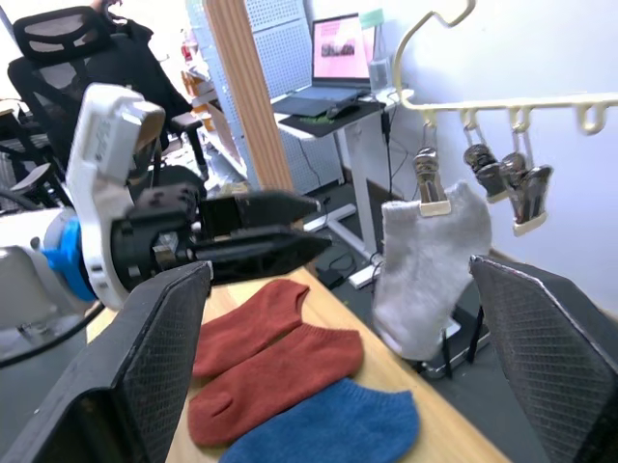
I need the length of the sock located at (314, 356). 19.1 centimeters.
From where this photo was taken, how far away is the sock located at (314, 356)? 40.0 centimeters.
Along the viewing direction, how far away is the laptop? 134.5 centimeters.
